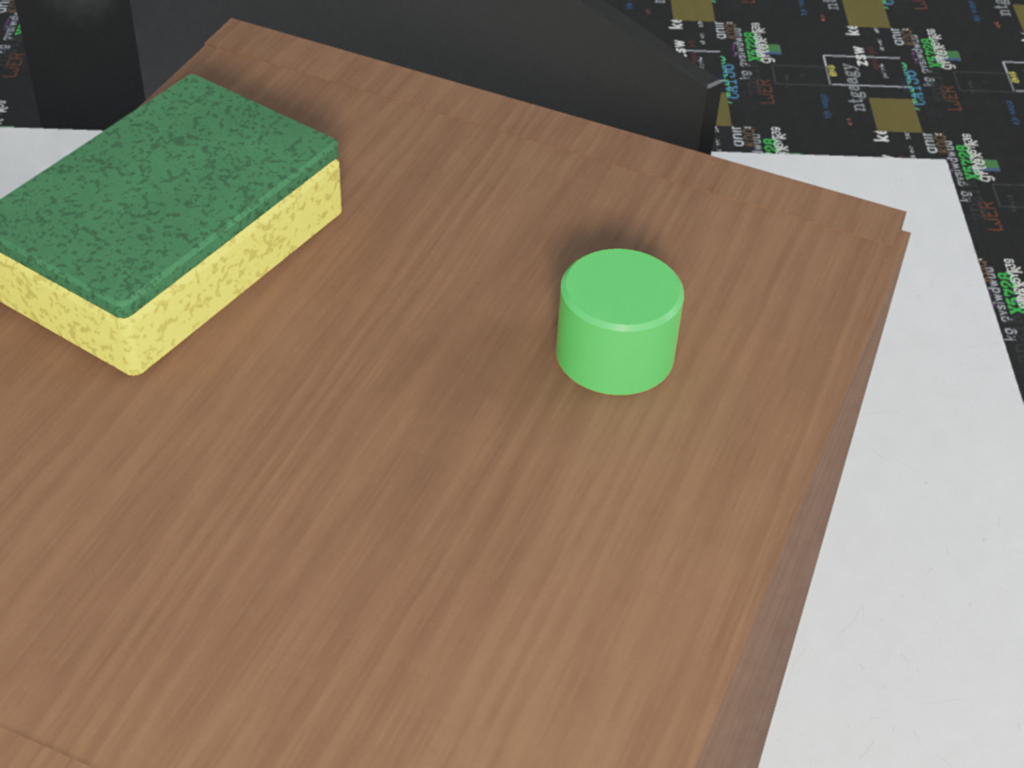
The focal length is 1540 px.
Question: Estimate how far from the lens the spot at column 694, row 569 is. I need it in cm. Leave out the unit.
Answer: 36.6

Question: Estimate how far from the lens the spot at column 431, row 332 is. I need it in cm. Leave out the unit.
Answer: 42.0

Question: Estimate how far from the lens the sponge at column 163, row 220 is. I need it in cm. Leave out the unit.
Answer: 40.7

